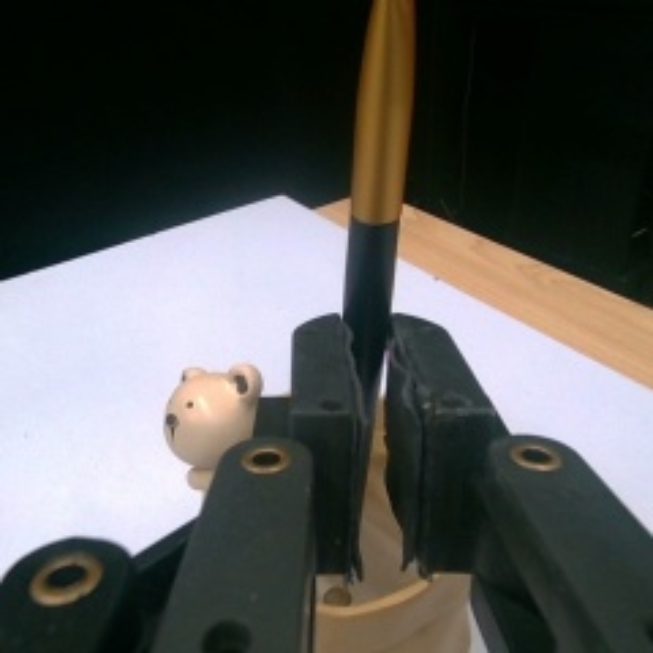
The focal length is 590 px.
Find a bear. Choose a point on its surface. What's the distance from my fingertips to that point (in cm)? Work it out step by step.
Where the fingertips would meet: at (361, 360), depth ≈ 11.2 cm
Bear: at (210, 417), depth ≈ 14.6 cm
Forward = object depth − fingertip depth = 14.6 − 11.2 = 3.4 cm
Right of the fingertips ≈ -3.4 cm
Down from the fingertips ≈ 1.6 cm
Distance = √(forward² + right² + down²) = √(3.4² + (-3.4)² + 1.6²) = 5.1 cm
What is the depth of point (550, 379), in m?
0.301
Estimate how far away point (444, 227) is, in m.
0.500
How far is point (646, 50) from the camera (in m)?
1.216
